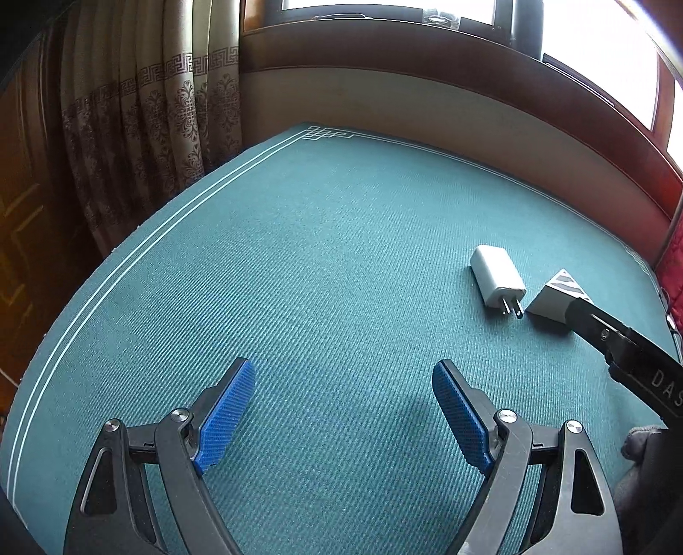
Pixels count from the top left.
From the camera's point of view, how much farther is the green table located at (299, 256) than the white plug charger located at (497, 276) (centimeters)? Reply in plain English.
by 3.1 centimetres
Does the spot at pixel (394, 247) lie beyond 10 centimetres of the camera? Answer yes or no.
Yes
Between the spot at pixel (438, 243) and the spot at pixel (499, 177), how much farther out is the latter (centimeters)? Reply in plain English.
Approximately 12.2 centimetres.
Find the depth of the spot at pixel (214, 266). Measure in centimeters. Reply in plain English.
The depth is 17.0 centimetres.
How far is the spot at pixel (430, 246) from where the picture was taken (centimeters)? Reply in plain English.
The camera is 19.7 centimetres from the spot at pixel (430, 246).
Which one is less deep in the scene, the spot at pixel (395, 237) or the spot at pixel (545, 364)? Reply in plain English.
The spot at pixel (545, 364) is nearer the lens.
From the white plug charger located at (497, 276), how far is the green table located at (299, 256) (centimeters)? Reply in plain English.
Around 13.6 centimetres, point to point.
